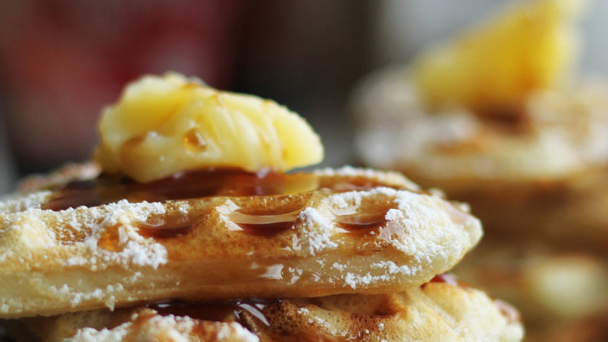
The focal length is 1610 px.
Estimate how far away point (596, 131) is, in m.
0.335
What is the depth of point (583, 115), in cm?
34.1
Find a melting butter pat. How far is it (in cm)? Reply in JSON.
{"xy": [199, 131], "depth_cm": 24.4}
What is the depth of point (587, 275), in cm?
33.4
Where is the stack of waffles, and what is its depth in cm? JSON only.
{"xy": [570, 187], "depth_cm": 33.4}
